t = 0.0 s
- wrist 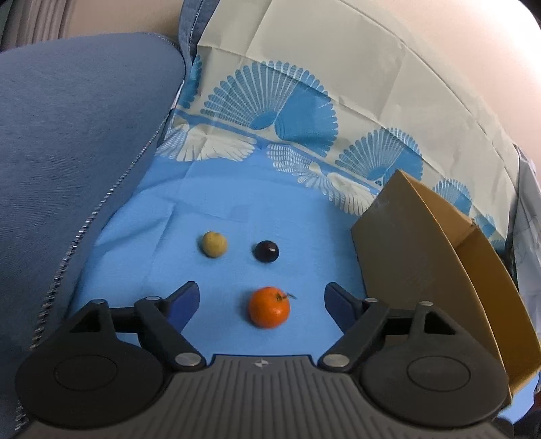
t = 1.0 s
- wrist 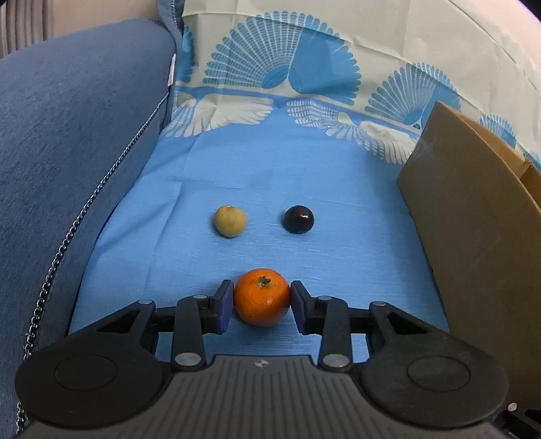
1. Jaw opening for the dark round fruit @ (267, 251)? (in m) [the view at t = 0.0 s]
I'd say 0.030 m.
